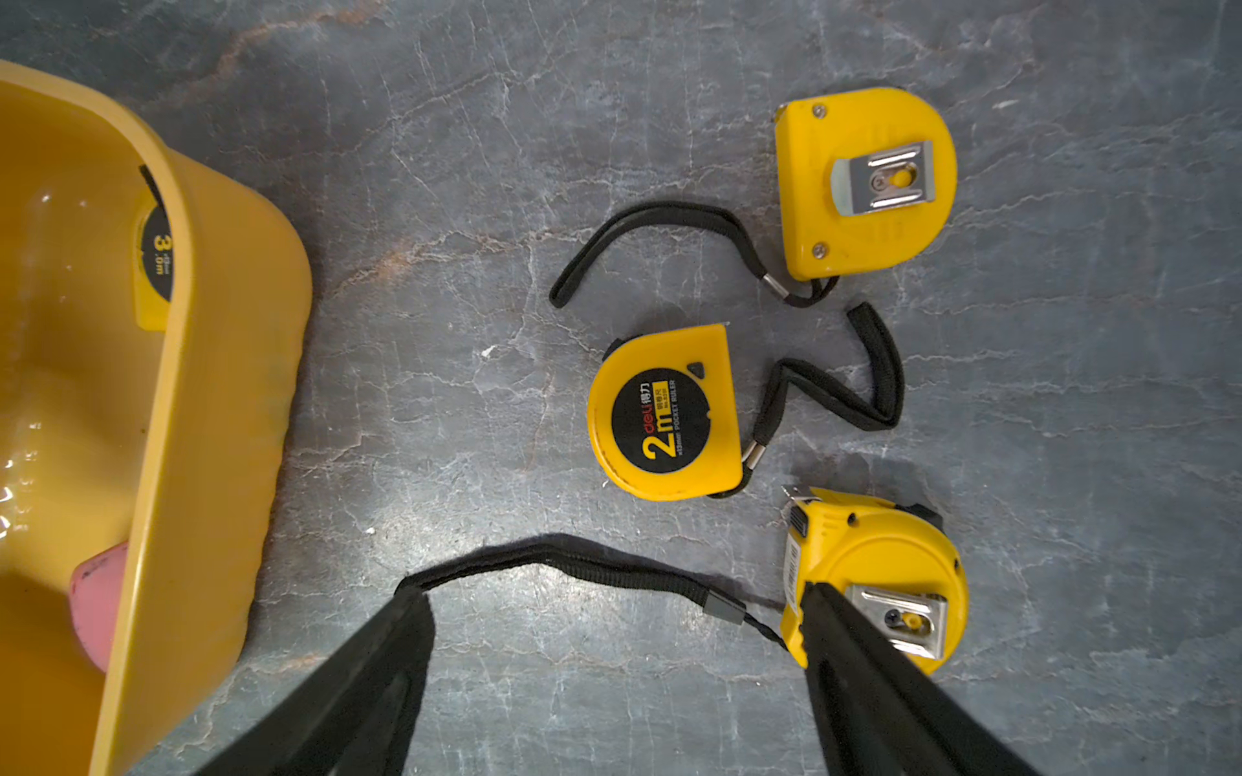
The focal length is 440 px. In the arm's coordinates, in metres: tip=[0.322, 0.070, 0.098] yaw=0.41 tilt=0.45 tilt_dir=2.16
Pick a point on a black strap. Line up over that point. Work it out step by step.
Black strap: pixel (653, 214)
Where the gripper would land: (633, 500)
Gap right in the image: about 0.007 m
Gap up in the image: about 0.111 m
Image right, in the arm's axes = (cos(yaw), sin(yaw)) = (cos(0.41), sin(0.41)) = (0.917, 0.399)
Image up, in the arm's axes = (-sin(yaw), cos(yaw)) = (-0.399, 0.917)
Move = gap right * image right + gap up * image up = 0.007 * (0.917, 0.399) + 0.111 * (-0.399, 0.917) = (-0.038, 0.105) m
Target = tip + move = (0.322, 0.070) + (-0.038, 0.105) = (0.284, 0.175) m
Distance to move = sqrt((-0.038)^2 + 0.105^2) = 0.112 m
Already lined up (within 0.02 m)? 0.112 >= 0.02, so no
